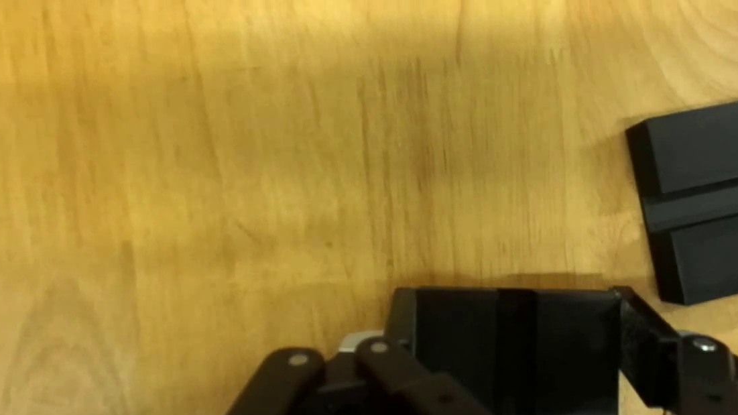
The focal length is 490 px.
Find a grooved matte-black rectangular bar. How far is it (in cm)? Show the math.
Pixel: (704, 146)
Edge pixels: (720, 105), (735, 177)
Size in the image = √((735 − 720)² + (177 − 105)²) = 74 px
True size ≈ 2.6 cm
Distance = focal length × true size / size in the image = 490 × 2.6 / 74 = 17.2 cm
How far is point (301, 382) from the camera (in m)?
0.104
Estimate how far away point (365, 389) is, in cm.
11.4
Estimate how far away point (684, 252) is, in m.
0.170
